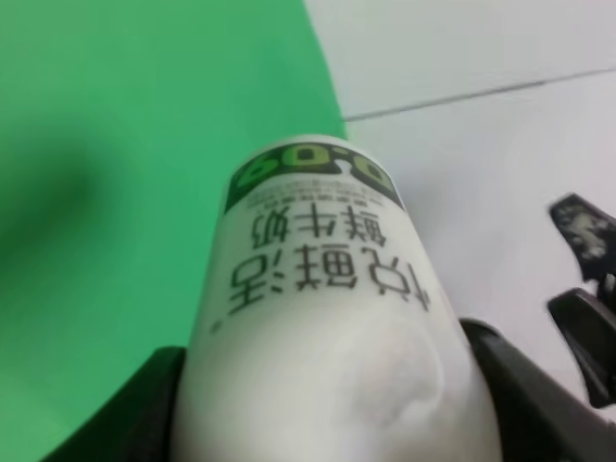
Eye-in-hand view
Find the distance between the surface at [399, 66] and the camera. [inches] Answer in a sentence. The depth of the surface at [399, 66] is 28.0in.
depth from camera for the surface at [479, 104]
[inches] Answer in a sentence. The distance from the camera to the surface at [479, 104] is 29.0in.
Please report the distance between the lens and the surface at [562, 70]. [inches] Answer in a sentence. The depth at the surface at [562, 70] is 27.2in.
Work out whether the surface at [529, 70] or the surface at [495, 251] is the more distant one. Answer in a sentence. Of the pair the surface at [529, 70] and the surface at [495, 251], the one farther out is the surface at [495, 251].
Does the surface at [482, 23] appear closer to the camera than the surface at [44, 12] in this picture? No
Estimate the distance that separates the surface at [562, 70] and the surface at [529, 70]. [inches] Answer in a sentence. The surface at [529, 70] lies at a distance from the surface at [562, 70] of about 1.2in.
